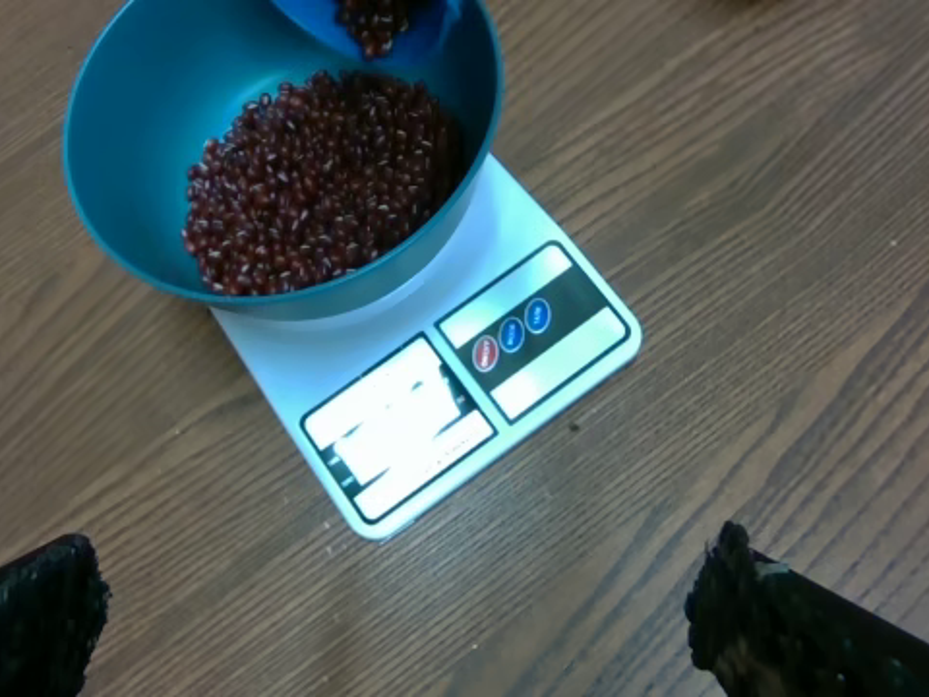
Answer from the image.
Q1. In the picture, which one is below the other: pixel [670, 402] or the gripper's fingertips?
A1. The gripper's fingertips.

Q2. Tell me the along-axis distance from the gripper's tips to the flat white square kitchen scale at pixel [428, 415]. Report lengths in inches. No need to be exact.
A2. 6 inches.

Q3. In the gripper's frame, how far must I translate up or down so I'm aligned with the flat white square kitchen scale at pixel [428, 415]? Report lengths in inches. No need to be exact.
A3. 3 inches down.

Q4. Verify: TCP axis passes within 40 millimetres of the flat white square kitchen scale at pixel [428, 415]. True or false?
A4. False.

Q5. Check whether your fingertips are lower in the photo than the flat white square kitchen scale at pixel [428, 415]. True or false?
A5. True.

